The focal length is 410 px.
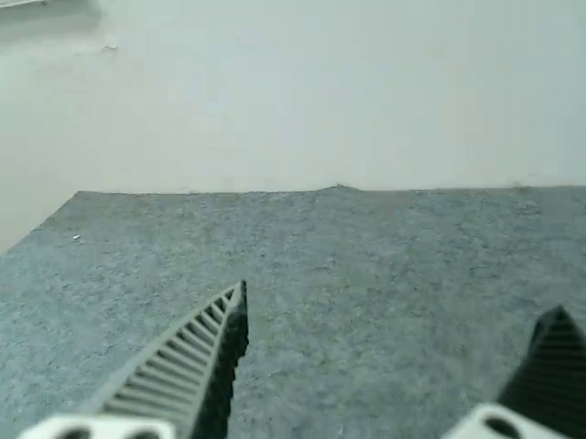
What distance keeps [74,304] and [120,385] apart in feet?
1.013

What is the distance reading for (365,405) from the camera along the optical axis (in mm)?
251

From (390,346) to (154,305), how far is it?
19.1cm

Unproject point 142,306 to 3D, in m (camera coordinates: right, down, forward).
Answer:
(-0.122, 0.071, 0.342)

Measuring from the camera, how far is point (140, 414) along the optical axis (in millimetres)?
78

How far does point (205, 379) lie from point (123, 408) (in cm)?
1.6

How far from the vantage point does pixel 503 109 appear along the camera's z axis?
0.401 metres

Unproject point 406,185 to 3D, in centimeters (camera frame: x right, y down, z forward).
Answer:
(13.1, -4.0, 46.7)

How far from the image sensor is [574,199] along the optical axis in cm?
42.6

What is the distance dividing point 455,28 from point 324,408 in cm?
33.7

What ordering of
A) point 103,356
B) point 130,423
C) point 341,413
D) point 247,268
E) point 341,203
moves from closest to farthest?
point 130,423, point 341,413, point 103,356, point 247,268, point 341,203

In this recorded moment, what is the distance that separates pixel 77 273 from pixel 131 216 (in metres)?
0.097

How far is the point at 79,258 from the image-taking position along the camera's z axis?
1.329 feet

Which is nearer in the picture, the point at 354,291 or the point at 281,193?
the point at 354,291

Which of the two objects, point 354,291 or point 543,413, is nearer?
point 543,413

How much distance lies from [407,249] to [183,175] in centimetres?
30.0

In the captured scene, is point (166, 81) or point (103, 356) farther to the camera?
point (166, 81)

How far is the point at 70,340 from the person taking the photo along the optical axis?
319mm

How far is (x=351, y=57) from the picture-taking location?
40.7 cm

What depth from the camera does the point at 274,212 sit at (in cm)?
44.6

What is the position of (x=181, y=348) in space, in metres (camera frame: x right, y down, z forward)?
(-0.024, 0.029, 0.093)

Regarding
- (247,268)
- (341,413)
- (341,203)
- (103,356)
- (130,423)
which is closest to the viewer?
(130,423)

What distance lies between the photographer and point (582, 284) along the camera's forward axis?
0.325m
